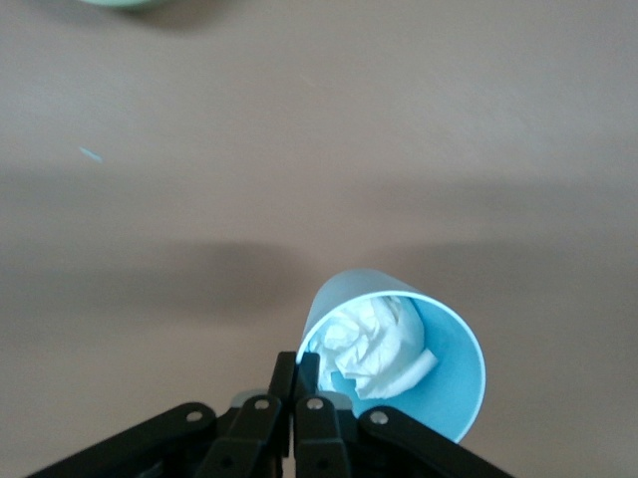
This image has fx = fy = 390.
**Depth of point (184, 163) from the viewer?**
31.9 cm

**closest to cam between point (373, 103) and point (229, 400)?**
Point (373, 103)

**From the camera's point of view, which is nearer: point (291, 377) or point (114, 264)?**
Point (291, 377)

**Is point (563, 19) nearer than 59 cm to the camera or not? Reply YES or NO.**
YES

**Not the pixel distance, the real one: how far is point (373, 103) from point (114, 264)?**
26.1 cm

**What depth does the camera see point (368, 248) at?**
34.9 cm

